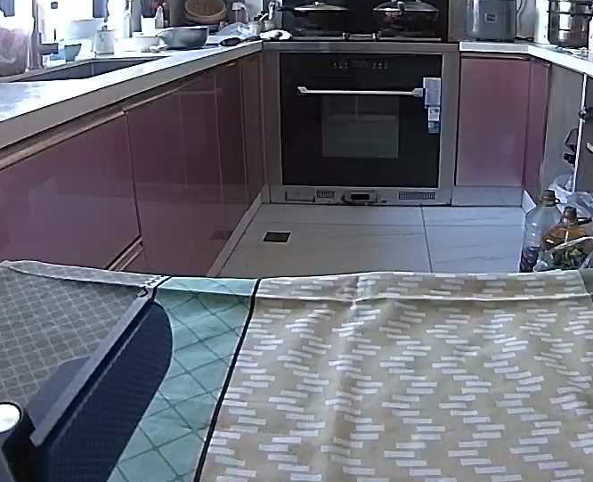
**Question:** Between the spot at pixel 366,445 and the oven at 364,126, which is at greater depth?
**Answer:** oven at 364,126

